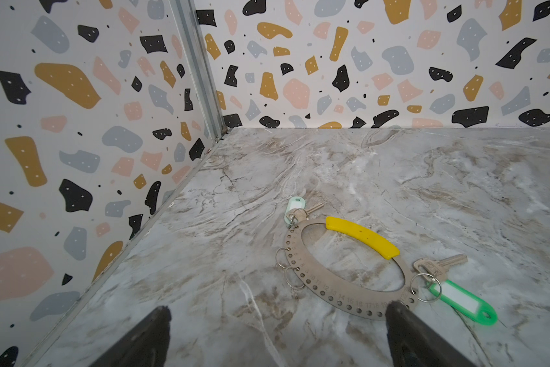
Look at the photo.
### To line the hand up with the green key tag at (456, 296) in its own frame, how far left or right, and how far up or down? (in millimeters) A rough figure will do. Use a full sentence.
It's 157 mm right and 69 mm down in the gripper's frame.

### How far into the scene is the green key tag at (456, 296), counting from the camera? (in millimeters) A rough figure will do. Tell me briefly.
It's roughly 186 mm from the lens.

